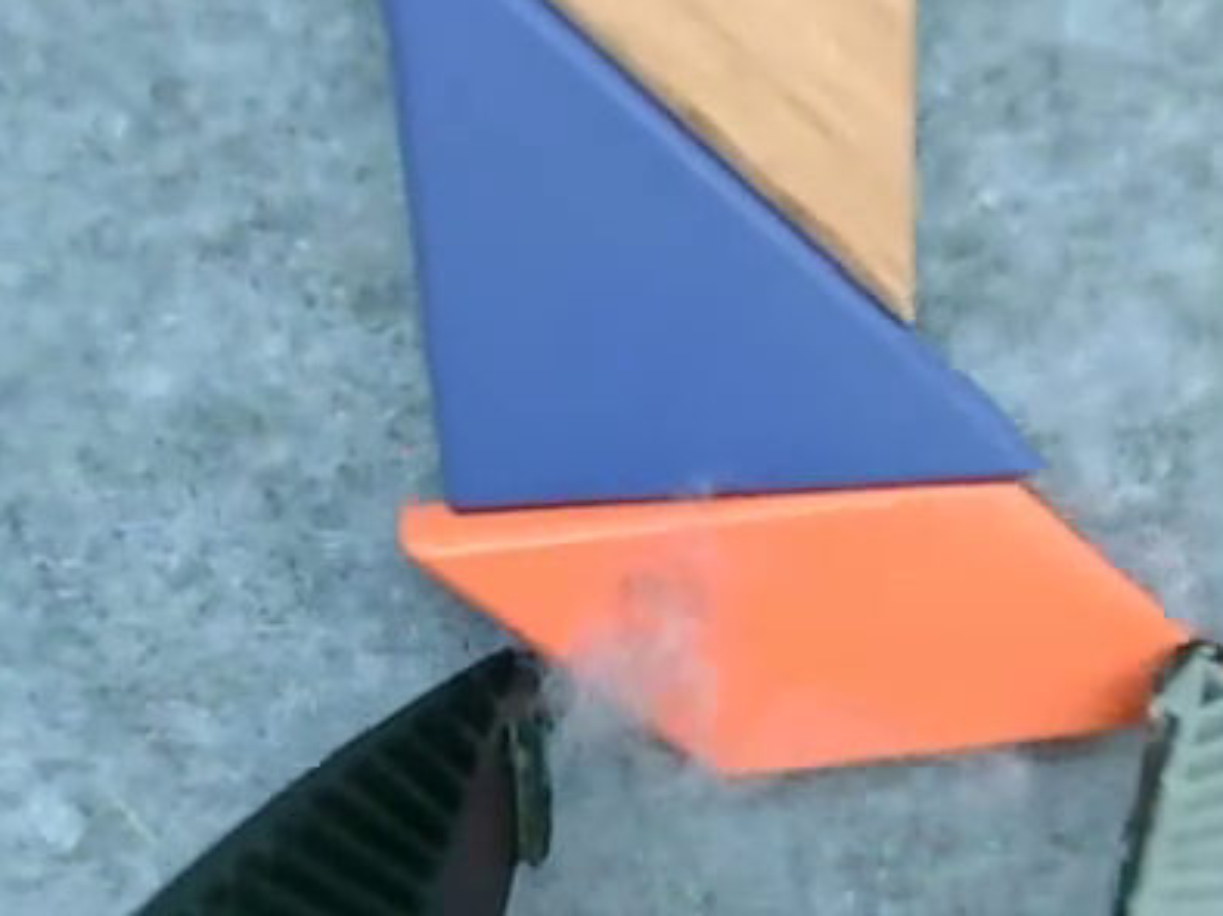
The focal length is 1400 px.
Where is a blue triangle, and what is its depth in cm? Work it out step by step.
Position in the image: (640, 336)
Endpoints: (442, 464), (716, 159)
Apparent size = sqrt((716 - 442)^2 + (464 - 159)^2) = 410 px
Real size ≈ 3.2 cm
Depth = focal length * real size / apparent size = 1400 * 3.2 / 410 = 10.9 cm
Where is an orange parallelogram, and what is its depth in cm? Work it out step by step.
Position in the image: (848, 625)
Endpoints: (530, 640), (1165, 616)
Apparent size = sqrt((1165 - 530)^2 + (640 - 616)^2) = 635 px
Real size ≈ 5.1 cm
Depth = focal length * real size / apparent size = 1400 * 5.1 / 635 = 11.2 cm
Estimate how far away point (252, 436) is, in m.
0.116
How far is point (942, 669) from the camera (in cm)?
11.3
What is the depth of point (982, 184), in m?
0.107
